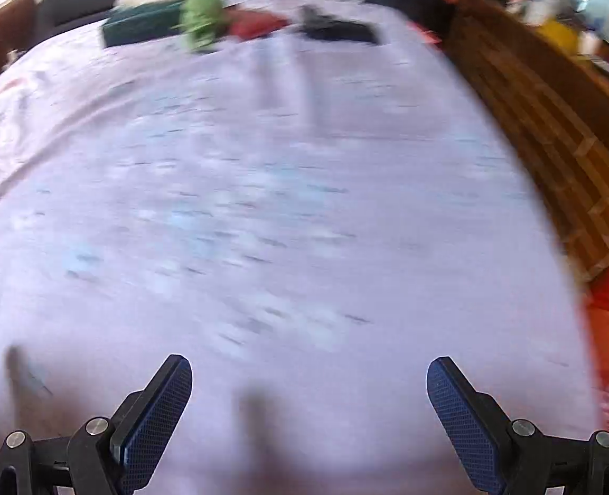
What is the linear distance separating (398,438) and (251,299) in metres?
0.104

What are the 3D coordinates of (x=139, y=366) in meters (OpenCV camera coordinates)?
(-0.086, 0.060, 0.143)

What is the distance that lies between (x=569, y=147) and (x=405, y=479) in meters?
0.706

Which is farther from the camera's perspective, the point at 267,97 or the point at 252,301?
the point at 267,97

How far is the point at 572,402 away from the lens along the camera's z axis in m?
0.134

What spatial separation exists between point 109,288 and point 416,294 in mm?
180

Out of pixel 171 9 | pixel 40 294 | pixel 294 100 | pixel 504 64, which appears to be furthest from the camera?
pixel 504 64

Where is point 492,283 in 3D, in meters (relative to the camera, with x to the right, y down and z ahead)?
(0.120, 0.021, 0.182)

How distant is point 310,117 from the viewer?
0.266m

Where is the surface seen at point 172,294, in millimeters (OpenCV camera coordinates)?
(-73, 25, 168)

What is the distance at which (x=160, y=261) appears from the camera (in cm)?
17.9

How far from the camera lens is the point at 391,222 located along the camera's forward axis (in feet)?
0.671

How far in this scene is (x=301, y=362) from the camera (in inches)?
6.00

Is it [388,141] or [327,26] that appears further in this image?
[327,26]

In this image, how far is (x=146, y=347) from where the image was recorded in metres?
0.149

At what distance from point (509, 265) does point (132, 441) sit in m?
0.228

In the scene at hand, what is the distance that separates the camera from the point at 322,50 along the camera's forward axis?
36.6 cm

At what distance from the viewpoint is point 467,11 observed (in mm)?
846

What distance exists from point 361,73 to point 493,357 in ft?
1.053

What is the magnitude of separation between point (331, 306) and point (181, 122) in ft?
0.675

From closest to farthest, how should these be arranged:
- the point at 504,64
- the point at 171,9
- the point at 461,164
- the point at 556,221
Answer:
the point at 461,164 < the point at 171,9 < the point at 556,221 < the point at 504,64

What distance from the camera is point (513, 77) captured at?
0.626 m

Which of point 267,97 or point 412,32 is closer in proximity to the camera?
point 267,97
